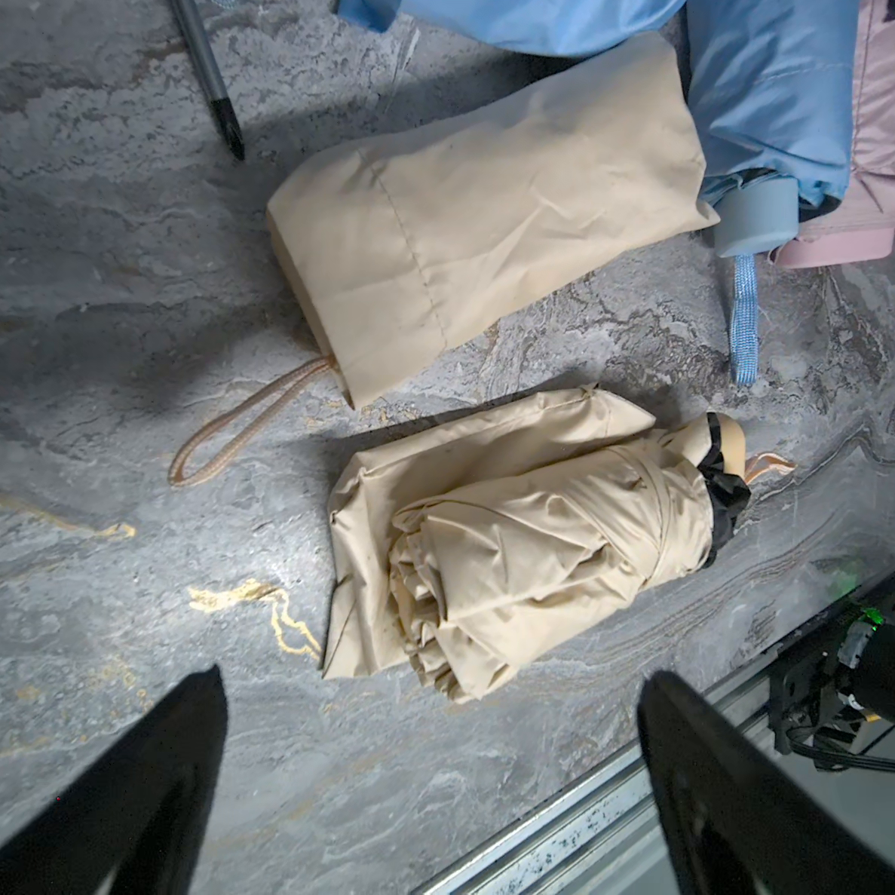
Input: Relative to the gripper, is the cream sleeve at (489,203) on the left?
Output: No.
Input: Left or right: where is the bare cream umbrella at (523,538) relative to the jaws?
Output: right
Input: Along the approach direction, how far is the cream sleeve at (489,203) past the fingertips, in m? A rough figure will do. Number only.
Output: 0.10
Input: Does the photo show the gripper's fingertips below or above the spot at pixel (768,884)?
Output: Above.
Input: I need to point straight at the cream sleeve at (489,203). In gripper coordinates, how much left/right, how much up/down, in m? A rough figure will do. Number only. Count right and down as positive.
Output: 0.02, -0.07
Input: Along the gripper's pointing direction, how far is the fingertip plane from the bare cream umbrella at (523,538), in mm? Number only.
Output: 76
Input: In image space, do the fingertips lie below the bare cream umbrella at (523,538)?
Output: Yes.
